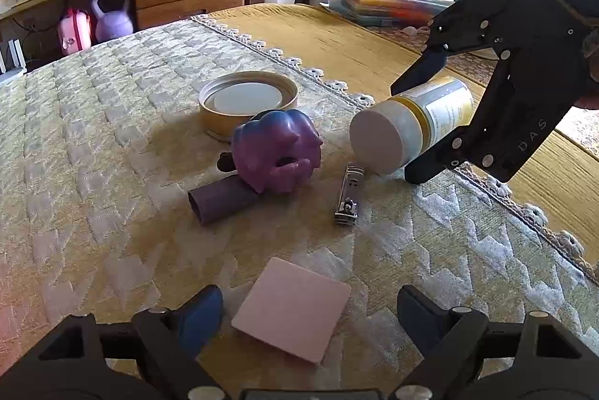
<question>What's the actual width across the pink block at [291, 308] in millimetres?</question>
<answer>approximately 40 millimeters</answer>
